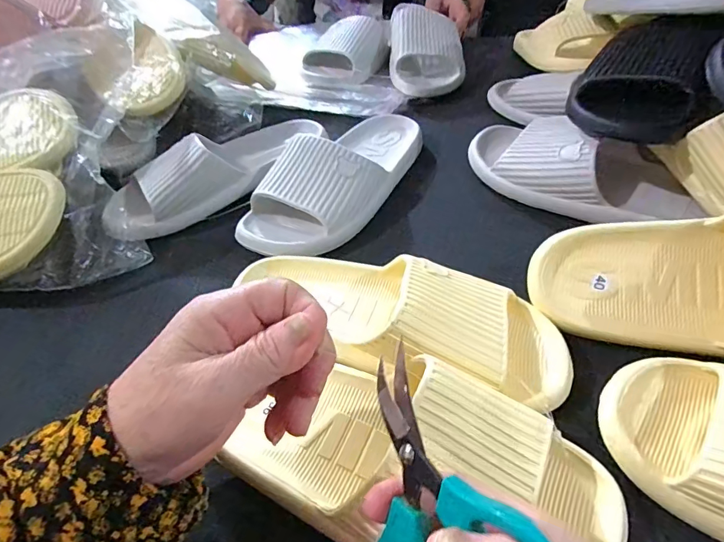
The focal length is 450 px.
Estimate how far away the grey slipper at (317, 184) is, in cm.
46.5
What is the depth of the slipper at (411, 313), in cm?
32.0
